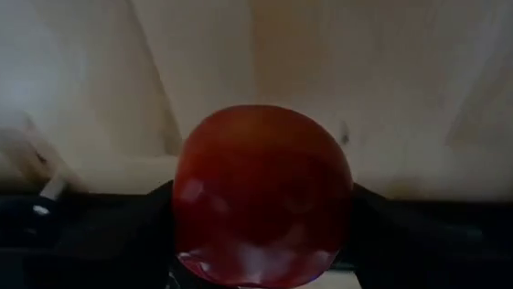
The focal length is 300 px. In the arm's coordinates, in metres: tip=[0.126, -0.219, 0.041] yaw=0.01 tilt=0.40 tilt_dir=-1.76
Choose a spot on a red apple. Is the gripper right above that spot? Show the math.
Red apple: at (260, 193)
Where the gripper would land: (262, 197)
Offset right in the image ~ -0.002 m
Offset up in the image ~ 0.029 m
Image right, in the arm's axes = (cos(yaw), sin(yaw)) = (cos(0.01), sin(0.01)) = (1.000, 0.010)
Image up, in the arm's axes = (-sin(yaw), cos(yaw)) = (-0.010, 1.000)
Move = offset right * image right + offset up * image up = -0.002 * (1.000, 0.010) + 0.029 * (-0.010, 1.000) = (-0.002, 0.029) m
New position = tip + move = (0.126, -0.219) + (-0.002, 0.029) = (0.124, -0.190) m
Length of the move = sqrt((-0.002)**2 + 0.029**2) = 0.029 m
Lined up (within 0.02 m)? 0.029 >= 0.02, so no
